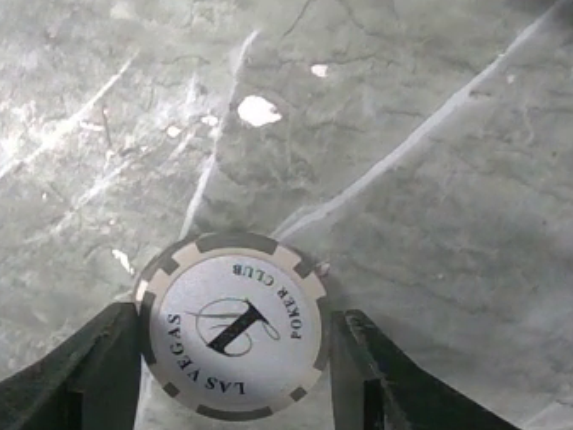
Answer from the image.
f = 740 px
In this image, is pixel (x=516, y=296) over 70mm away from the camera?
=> Yes.
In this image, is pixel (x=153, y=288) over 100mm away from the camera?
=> Yes.
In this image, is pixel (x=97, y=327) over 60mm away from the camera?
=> Yes.
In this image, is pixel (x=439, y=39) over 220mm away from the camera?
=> No.
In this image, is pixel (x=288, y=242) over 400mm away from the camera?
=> No.
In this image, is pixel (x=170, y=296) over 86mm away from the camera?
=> Yes.
